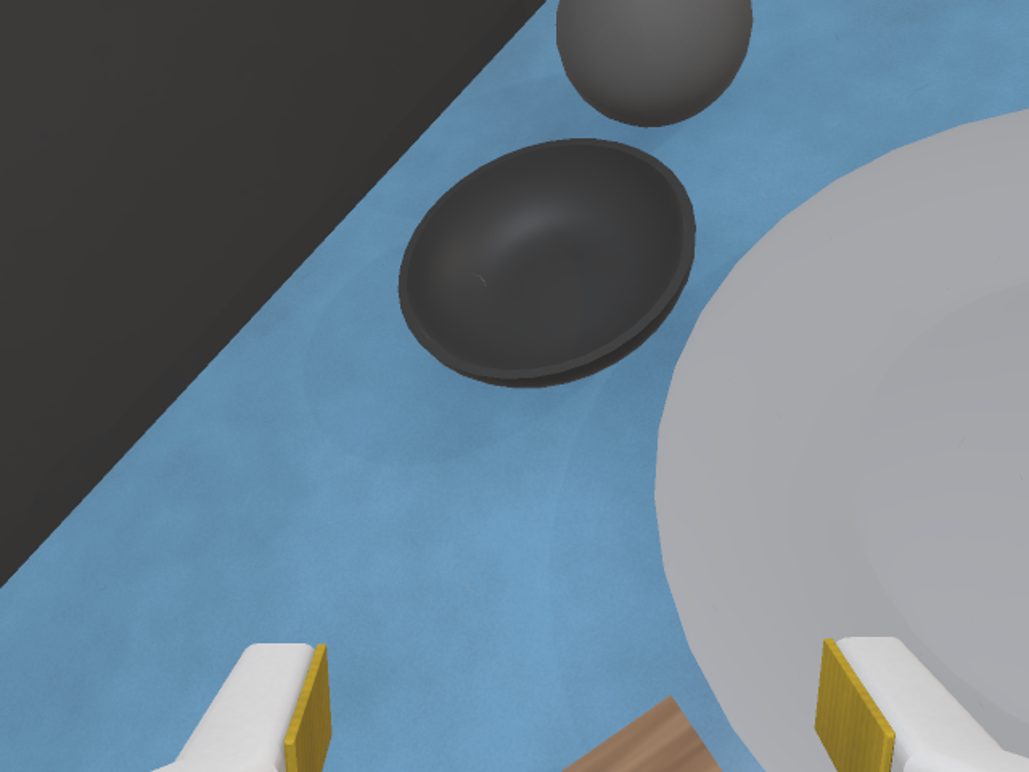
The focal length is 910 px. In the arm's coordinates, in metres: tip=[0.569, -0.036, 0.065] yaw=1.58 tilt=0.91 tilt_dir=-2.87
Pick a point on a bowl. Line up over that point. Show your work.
Bowl: pixel (549, 262)
Where the gripper would land if lowered vertically: below the picture
Error right in the picture ≈ -0.028 m
Error up in the picture ≈ 0.173 m
Picture right, in the arm's axes = (cos(yaw), sin(yaw)) = (cos(1.58), sin(1.58)) = (-0.009, 1.000)
Picture up, in the arm's axes = (-sin(yaw), cos(yaw)) = (-1.000, -0.009)
Move = error right × picture right + error up × picture up = -0.028 × (-0.009, 1.000) + 0.173 × (-1.000, -0.009) = (-0.173, -0.030) m
Goal = tip + move = (0.569, -0.036) + (-0.173, -0.030) = (0.396, -0.066) m
Distance to move = √((-0.173)² + (-0.030)²) = 0.176 m
Lined up before moving (within 0.02 m)? 0.176 ≥ 0.02, so no
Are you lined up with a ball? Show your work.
Ball: pixel (651, 55)
Where the gripper would land if lowered vertically: below the picture
Error right in the picture ≈ 0.018 m
Error up in the picture ≈ 0.212 m
Picture right, in the arm's axes = (cos(yaw), sin(yaw)) = (cos(1.58), sin(1.58)) = (-0.009, 1.000)
Picture up, in the arm's axes = (-sin(yaw), cos(yaw)) = (-1.000, -0.009)
Move = error right × picture right + error up × picture up = 0.018 × (-0.009, 1.000) + 0.212 × (-1.000, -0.009) = (-0.212, 0.016) m
Goal = tip + move = (0.569, -0.036) + (-0.212, 0.016) = (0.357, -0.020) m
Distance to move = √((-0.212)² + 0.016²) = 0.213 m
Lined up (within 0.02 m)? 0.213 ≥ 0.02, so no
